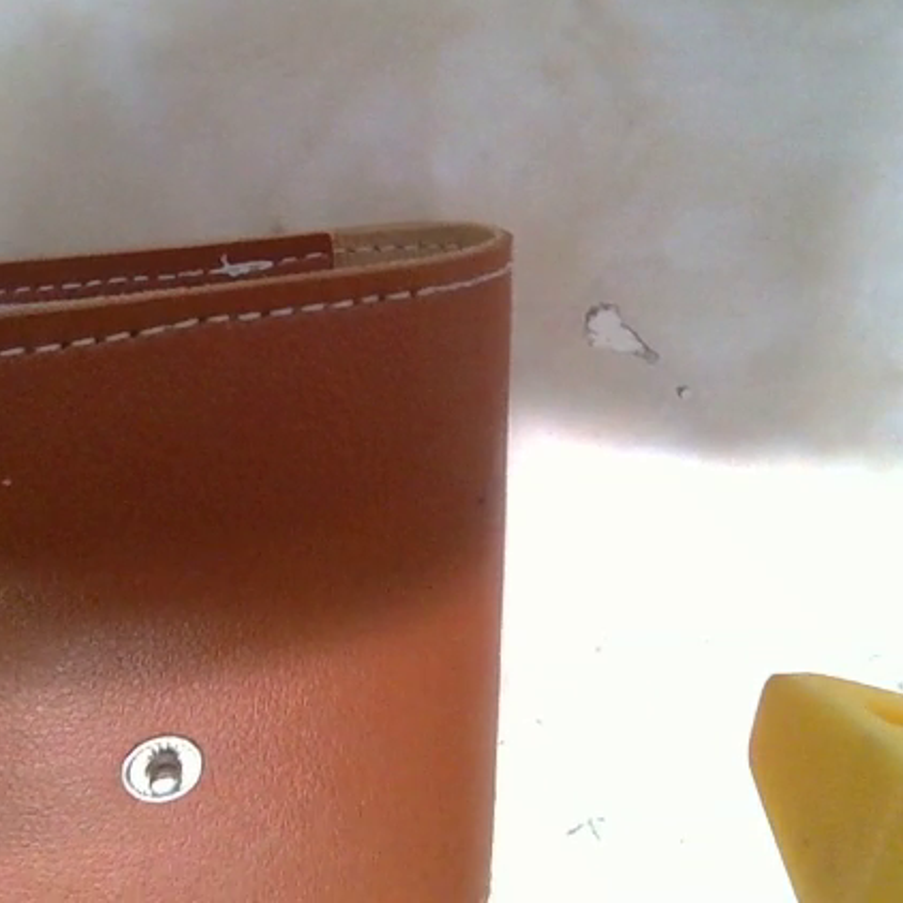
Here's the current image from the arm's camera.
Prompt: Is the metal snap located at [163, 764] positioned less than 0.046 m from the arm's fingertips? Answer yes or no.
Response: yes

